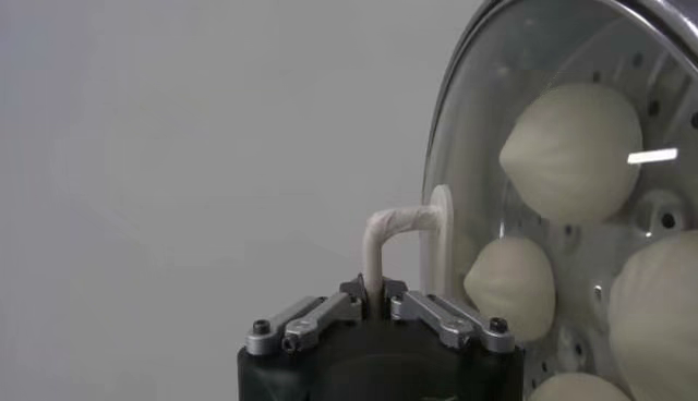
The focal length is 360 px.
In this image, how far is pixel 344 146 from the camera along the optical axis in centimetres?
53.5

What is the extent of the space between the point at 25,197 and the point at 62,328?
0.643ft

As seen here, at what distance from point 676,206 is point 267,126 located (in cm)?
47.1

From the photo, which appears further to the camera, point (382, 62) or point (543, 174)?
point (382, 62)

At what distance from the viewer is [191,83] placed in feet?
1.713

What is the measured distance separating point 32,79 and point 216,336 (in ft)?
1.485

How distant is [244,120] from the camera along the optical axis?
528 mm

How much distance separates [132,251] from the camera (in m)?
0.520

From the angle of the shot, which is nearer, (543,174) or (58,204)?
(543,174)

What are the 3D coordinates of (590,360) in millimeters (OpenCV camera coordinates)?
(141, 93, 209)

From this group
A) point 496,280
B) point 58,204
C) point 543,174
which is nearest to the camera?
point 543,174

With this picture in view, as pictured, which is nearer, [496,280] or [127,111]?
[496,280]

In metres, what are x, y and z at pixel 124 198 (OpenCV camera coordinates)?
(-0.329, -0.005, 0.519)

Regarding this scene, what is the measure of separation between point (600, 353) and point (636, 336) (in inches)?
4.22

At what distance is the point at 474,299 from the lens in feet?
0.857

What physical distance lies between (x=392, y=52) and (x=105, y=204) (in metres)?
0.478

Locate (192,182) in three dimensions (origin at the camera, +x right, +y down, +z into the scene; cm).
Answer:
(-23.2, -2.8, 52.4)

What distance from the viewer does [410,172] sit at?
1.771ft

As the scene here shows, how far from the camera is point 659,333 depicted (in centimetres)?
11.2

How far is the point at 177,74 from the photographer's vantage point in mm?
520

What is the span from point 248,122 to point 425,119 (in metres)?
0.265

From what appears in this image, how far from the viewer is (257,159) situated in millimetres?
529

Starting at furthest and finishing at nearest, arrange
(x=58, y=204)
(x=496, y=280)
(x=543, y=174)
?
(x=58, y=204)
(x=496, y=280)
(x=543, y=174)
